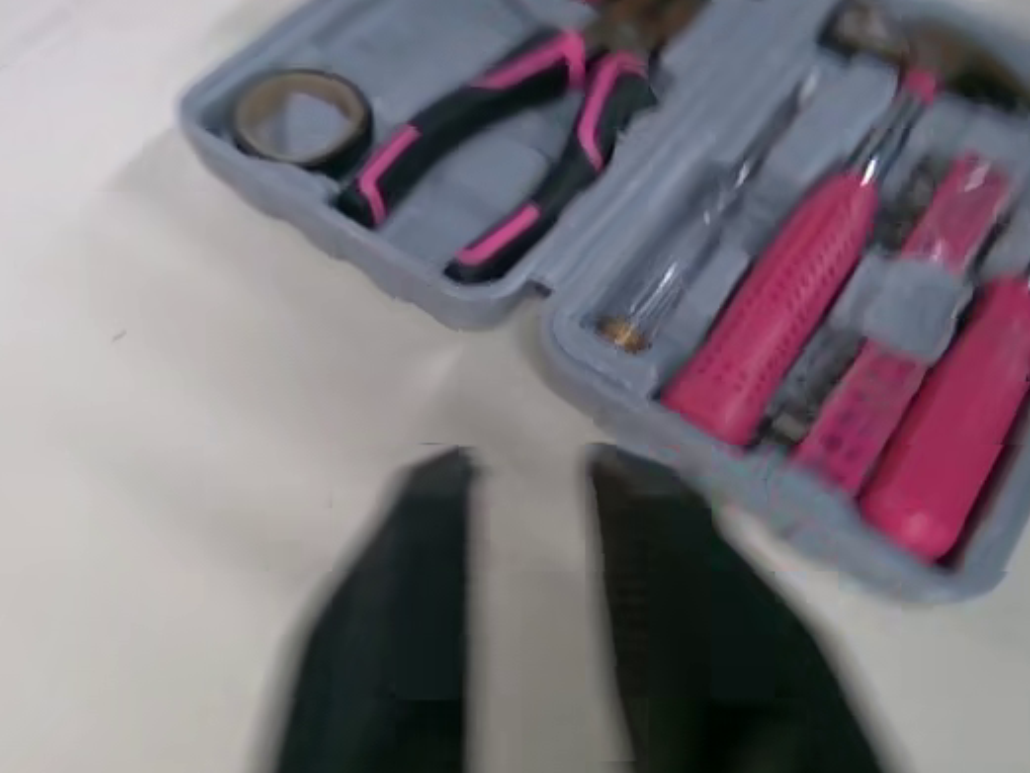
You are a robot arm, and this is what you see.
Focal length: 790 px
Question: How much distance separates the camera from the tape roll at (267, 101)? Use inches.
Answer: 9.2in, roughly.

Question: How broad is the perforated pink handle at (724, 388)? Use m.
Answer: My estimate is 0.022m.

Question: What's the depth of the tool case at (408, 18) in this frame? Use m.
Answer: Maybe 0.256m.

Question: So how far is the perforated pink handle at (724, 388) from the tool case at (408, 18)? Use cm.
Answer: About 16.1cm apart.

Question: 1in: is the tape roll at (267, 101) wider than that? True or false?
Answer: true

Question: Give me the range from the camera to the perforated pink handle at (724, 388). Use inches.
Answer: The depth is 7.6in.

